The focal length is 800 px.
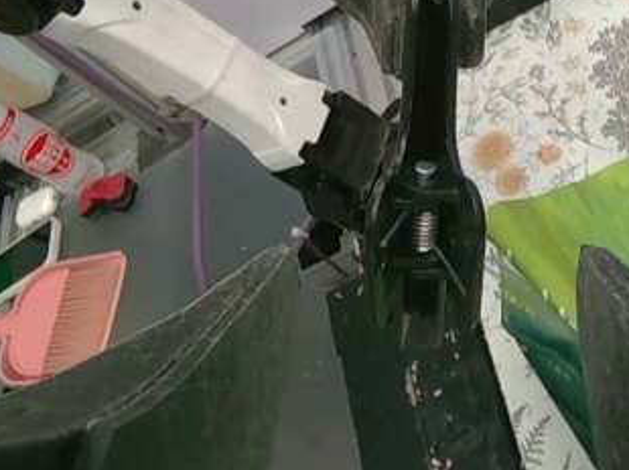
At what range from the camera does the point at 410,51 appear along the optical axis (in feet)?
0.495

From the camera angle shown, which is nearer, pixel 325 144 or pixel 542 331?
pixel 542 331

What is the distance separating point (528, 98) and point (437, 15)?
0.572 meters

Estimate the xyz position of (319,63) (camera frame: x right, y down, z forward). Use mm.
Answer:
(6, -192, 889)

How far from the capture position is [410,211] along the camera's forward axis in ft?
0.541

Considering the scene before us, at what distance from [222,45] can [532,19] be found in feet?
1.065

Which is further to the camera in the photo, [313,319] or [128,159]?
[128,159]

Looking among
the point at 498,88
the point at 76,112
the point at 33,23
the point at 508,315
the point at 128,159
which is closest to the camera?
the point at 508,315

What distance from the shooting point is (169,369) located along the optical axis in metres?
0.093

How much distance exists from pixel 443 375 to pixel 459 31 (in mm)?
497

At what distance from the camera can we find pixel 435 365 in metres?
0.628

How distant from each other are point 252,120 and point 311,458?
27.4 cm

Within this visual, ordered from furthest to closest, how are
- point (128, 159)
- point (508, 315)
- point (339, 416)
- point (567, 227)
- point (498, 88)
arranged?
point (128, 159) > point (498, 88) > point (339, 416) > point (508, 315) > point (567, 227)

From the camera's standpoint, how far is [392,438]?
622 millimetres

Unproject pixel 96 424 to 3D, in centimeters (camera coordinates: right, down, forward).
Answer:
(-1.8, 1.6, 7.3)

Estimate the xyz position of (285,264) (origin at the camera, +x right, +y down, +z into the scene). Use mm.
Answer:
(-5, 5, 139)

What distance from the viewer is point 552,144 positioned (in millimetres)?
651

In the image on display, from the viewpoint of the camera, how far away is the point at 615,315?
0.364 ft

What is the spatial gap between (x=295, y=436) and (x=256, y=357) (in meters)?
0.578

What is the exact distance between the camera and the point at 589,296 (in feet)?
0.432

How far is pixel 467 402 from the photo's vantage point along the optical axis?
59.8 cm

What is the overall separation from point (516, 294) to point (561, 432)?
168 millimetres

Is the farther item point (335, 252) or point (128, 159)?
point (128, 159)
